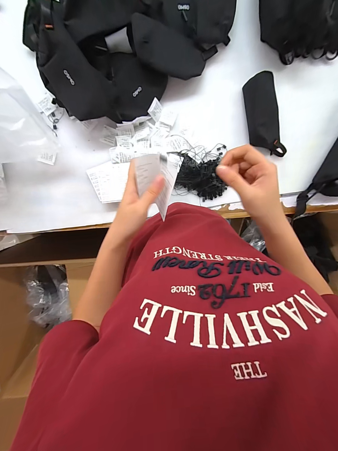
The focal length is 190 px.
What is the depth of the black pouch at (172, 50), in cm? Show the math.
Edge pixels: (131, 27), (204, 69)
Actual size ≈ 19.4 cm
Size in pixels = √((204 - 131)² + (69 - 27)²) = 84 px
Distance from the camera = focal length · actual size / size in pixels = 190 · 19.4 / 84 = 43.9 cm
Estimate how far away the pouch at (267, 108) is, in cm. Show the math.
Edge pixels: (262, 70), (278, 156)
Actual size ≈ 23.3 cm
Size in pixels = √((278 - 262)² + (156 - 70)²) = 87 px
Distance from the camera = focal length · actual size / size in pixels = 190 · 23.3 / 87 = 50.9 cm
